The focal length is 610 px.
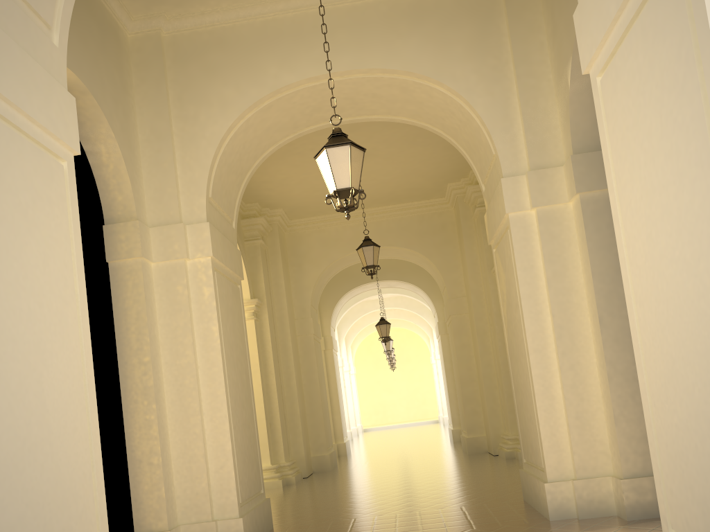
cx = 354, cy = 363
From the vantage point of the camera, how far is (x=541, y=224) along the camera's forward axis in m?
7.00

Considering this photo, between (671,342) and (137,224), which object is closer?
(671,342)

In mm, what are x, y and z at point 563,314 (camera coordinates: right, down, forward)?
(2374, -555, 6919)

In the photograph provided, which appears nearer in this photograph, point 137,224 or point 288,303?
point 137,224

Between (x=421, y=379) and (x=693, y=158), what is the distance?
1550 inches

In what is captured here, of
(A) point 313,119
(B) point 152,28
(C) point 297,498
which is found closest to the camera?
(B) point 152,28

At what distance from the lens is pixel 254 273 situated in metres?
14.2

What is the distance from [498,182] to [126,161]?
14.5ft

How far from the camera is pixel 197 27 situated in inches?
298

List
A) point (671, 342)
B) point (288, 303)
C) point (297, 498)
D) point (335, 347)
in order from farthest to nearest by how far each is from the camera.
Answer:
point (335, 347) → point (288, 303) → point (297, 498) → point (671, 342)

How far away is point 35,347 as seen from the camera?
354cm

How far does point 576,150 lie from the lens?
6.73m

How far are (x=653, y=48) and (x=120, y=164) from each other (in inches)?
225

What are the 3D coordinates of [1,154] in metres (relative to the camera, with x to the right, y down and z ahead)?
(-2.02, -1.19, 3.46)

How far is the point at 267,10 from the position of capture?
7487mm

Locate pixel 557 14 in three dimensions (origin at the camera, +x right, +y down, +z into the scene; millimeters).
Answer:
(2213, -3820, 6648)

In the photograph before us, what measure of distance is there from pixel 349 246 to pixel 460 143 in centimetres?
769

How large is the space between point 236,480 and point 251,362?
6728 mm

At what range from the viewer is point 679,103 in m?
2.95

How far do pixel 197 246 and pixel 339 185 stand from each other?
98.6 inches

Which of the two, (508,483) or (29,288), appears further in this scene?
(508,483)

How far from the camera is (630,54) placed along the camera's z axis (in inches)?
134

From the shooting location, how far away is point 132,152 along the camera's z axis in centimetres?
718
